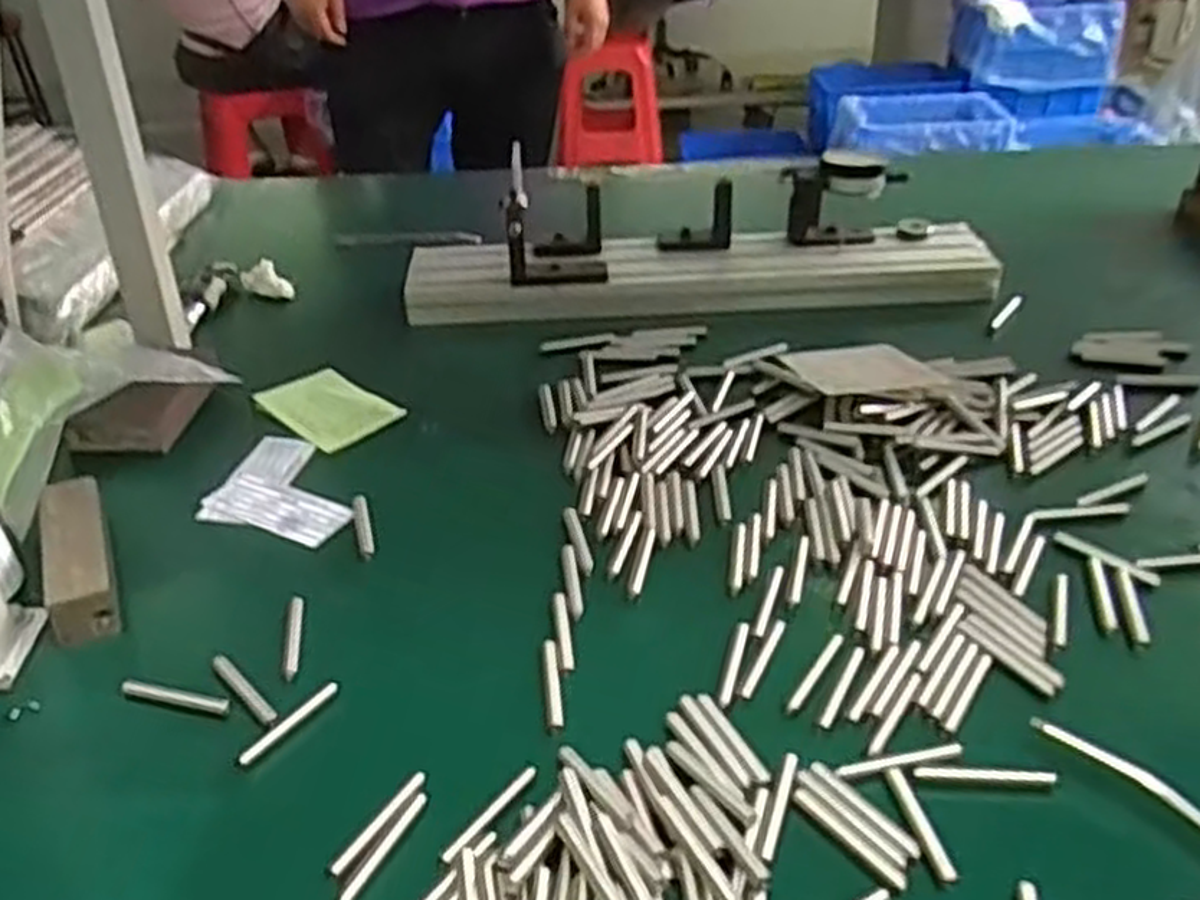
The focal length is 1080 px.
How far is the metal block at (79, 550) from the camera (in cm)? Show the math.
Edges: (64, 480), (87, 641)
Actual size ~ 9.1 cm
Size in pixels = sqrt((87 - 64)**2 + (641 - 480)**2) = 163 px
Depth = focal length * actual size / size in pixels = 1080 * 9.1 / 163 = 60.3 cm
